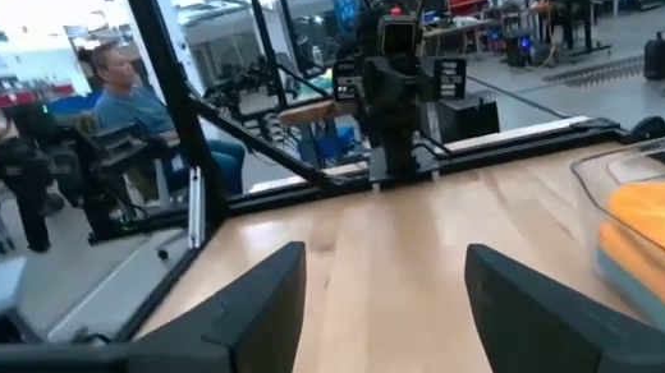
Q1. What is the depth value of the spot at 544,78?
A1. Roughly 3602mm.

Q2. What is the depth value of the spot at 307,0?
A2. Roughly 2948mm.

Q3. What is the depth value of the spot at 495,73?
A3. Roughly 3889mm.

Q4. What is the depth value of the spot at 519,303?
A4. Roughly 78mm.

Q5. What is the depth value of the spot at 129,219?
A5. Roughly 844mm.

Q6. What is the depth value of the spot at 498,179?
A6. Roughly 654mm.

